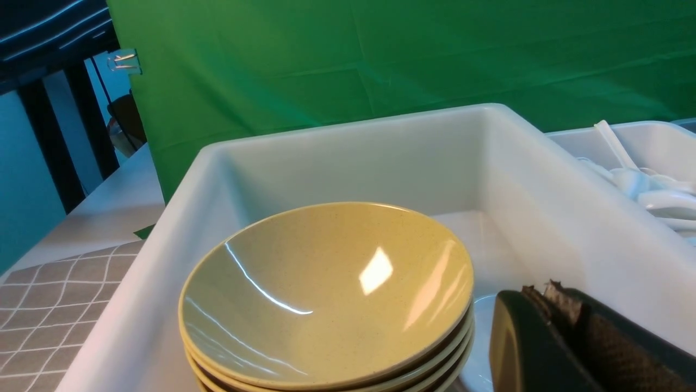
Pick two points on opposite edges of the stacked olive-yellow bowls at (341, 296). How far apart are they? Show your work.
True span ≈ 19.9 cm
Endpoints: (180, 296), (472, 296)
Apparent span = 472 - 180 = 292 px
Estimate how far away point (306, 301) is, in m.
0.418
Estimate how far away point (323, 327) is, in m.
0.400
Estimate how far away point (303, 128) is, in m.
0.693
